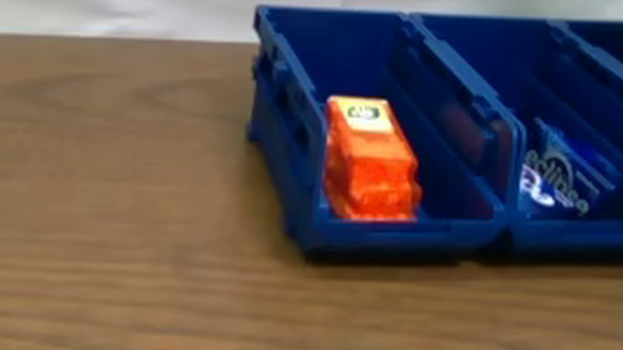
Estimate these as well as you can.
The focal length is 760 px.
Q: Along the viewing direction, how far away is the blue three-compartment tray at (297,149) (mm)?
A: about 403 millimeters
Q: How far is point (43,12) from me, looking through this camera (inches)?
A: about 22.7 inches
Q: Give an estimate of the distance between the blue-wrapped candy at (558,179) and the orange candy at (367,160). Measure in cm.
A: about 11.4 centimeters
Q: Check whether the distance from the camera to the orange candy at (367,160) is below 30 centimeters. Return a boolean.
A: false
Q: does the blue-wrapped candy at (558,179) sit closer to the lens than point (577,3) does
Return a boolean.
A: true
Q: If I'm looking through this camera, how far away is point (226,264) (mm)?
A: about 391 millimeters
